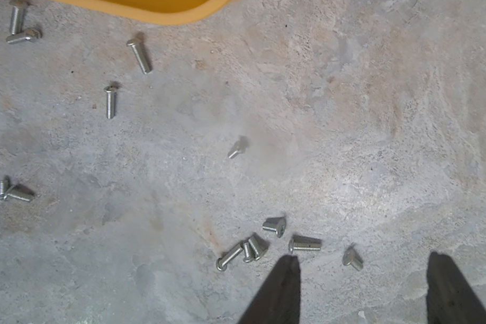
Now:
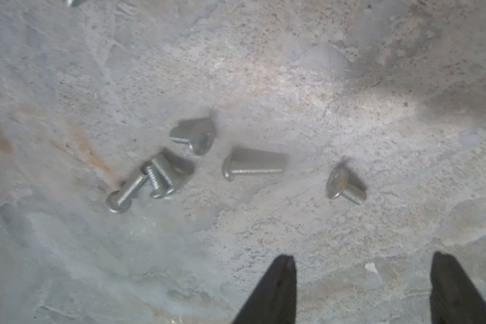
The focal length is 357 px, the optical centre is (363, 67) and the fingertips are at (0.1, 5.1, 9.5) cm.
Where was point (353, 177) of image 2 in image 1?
[356, 255]
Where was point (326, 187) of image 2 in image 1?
[341, 260]
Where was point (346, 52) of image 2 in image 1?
[359, 188]
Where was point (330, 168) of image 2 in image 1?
[344, 249]
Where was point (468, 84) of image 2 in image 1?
[415, 208]
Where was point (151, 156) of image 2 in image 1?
[247, 237]
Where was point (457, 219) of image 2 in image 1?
[411, 283]
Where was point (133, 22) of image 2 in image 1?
[257, 166]
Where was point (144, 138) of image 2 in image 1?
[245, 227]
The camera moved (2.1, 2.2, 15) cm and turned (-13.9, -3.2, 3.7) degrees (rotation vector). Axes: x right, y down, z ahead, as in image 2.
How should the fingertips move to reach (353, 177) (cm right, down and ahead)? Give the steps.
Match in image 1: (356, 255)
Lens distortion: small
Without the rotation = (356, 255) rotated by (13.9, 3.2, -3.7) degrees = (384, 155)
Parallax in x = 384 - 353 = 31 px
Pixels from centre = 384 - 363 = 21 px
Depth = (focal length * move right - pixels from centre * move ahead) / parallax = (357 * 2.1 - 21 * 15) / 31 = (749.7 - 315) / 31 = 434.7 / 31 = 14.0 cm
Right of the camera ≈ -0.4 cm
Down from the camera ≈ 4.0 cm
Offset = (right, down, depth) - fingertips = (-0.4, 4.0, 14.0) - (0.1, 5.1, 9.5) = (-0.5, -1.1, 4.5) cm
Would the fingertips close on that exact spot? no
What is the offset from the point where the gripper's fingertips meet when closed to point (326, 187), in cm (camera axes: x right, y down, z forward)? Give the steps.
Match in image 1: (341, 260)
Lens distortion: small
Without the rotation = (341, 260) rotated by (13.9, 3.2, -3.7) degrees = (371, 159)
Parallax in x = 371 - 326 = 45 px
Pixels from centre = 371 - 363 = 8 px
Depth = (focal length * move right - pixels from centre * move ahead) / parallax = (357 * 2.1 - 8 * 15) / 45 = (749.7 - 120) / 45 = 629.7 / 45 = 14.0 cm
Right of the camera ≈ -1.4 cm
Down from the camera ≈ 4.4 cm
Offset = (right, down, depth) - fingertips = (-1.4, 4.4, 14.0) - (0.1, 5.1, 9.5) = (-1.5, -0.7, 4.5) cm
Would the fingertips close on that exact spot? no
